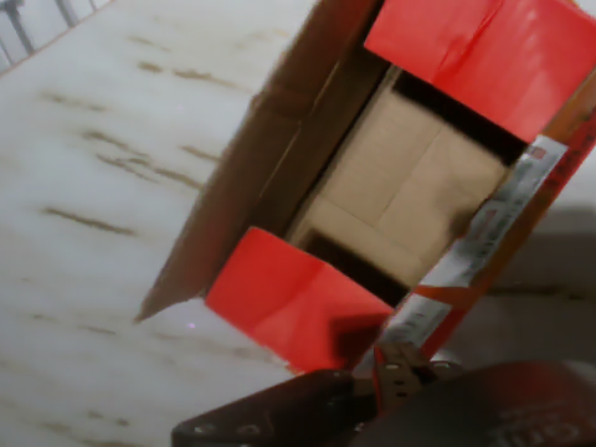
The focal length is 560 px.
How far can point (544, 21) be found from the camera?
0.831 ft

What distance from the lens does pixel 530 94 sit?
25.9 centimetres

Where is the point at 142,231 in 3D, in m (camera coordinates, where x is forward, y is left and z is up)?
(0.474, 0.131, -0.007)

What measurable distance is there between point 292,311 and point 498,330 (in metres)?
0.20

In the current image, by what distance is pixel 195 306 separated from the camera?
0.47 meters

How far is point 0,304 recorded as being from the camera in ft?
1.69

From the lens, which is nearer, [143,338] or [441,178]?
[441,178]

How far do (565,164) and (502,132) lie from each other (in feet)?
0.52

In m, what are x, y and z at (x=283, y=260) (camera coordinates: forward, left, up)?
(0.296, 0.008, -0.019)

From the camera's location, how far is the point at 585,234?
402mm

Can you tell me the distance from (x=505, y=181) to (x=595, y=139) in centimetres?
6.2

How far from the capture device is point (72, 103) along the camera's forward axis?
46.8cm

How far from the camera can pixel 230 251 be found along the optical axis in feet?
1.01

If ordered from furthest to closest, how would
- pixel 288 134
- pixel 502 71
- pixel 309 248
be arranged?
pixel 309 248 → pixel 288 134 → pixel 502 71

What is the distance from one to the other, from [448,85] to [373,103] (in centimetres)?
14.0

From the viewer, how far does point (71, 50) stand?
1.512 feet

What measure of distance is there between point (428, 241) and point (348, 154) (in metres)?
0.09

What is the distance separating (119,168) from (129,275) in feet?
0.30

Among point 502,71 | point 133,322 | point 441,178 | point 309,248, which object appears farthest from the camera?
point 133,322

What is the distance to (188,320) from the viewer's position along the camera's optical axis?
0.48 meters

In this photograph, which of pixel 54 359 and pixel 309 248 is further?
pixel 54 359

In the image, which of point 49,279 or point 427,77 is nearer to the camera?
point 427,77

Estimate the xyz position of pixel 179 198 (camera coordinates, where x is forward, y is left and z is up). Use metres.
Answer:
(0.463, 0.098, 0.021)
